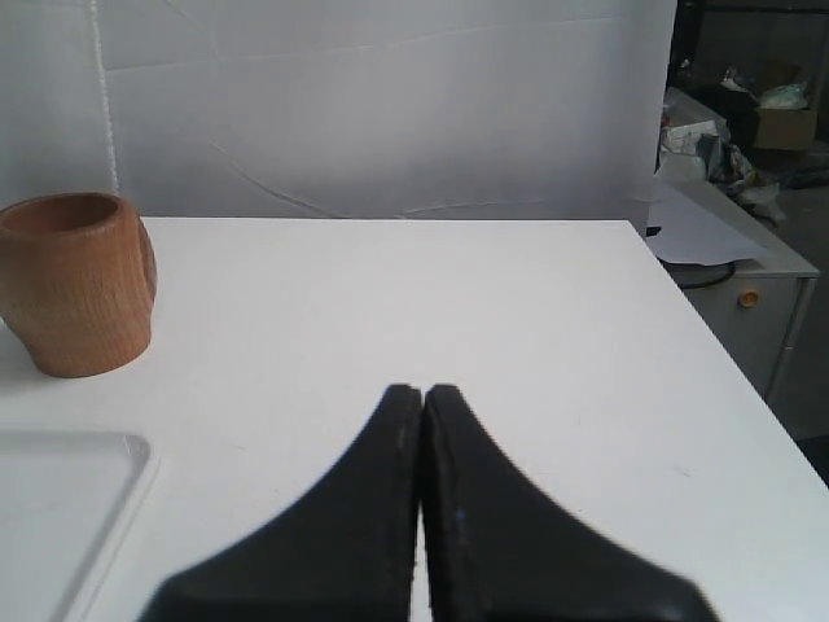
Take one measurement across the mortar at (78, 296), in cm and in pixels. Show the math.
True span ~ 13.4 cm
Opposite edges: (78, 193), (78, 377)
Span in pixels = 377 - 193 = 184 px
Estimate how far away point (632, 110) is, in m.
0.77
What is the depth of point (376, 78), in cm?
74.7
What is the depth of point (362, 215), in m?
0.83
